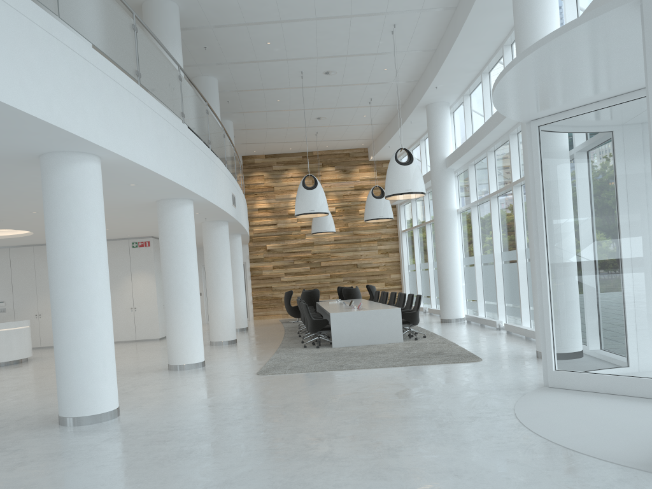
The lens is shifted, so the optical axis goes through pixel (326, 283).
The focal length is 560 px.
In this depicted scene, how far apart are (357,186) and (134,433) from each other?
18.4 m

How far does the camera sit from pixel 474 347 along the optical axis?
10.4 metres

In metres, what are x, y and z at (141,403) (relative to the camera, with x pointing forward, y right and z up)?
(7.41, -2.42, -1.57)

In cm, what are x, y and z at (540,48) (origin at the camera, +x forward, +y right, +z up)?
(440, 167, 183)

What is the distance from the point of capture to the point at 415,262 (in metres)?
21.3

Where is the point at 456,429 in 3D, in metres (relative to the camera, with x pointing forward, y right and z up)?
(5.16, 1.19, -1.33)

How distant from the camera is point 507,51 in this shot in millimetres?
11813

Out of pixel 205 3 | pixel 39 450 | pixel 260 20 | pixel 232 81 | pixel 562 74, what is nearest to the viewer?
pixel 562 74

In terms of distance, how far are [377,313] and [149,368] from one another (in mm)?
4682

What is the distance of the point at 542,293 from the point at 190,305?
243 inches

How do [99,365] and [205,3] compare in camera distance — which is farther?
[205,3]

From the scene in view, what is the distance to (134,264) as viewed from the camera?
1677cm

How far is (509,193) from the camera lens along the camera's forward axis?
12600mm

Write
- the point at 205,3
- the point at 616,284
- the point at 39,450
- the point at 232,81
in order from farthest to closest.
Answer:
1. the point at 232,81
2. the point at 205,3
3. the point at 616,284
4. the point at 39,450

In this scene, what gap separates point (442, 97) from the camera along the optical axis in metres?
15.3

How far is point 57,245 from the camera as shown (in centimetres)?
637

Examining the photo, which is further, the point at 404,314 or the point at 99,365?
the point at 404,314

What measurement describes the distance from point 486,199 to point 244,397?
29.3 feet

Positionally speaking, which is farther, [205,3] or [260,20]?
[260,20]

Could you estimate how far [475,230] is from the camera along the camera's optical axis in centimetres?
1501

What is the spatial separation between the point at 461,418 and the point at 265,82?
11.7 m

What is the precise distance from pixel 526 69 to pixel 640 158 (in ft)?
5.93

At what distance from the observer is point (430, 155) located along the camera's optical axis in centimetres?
1593
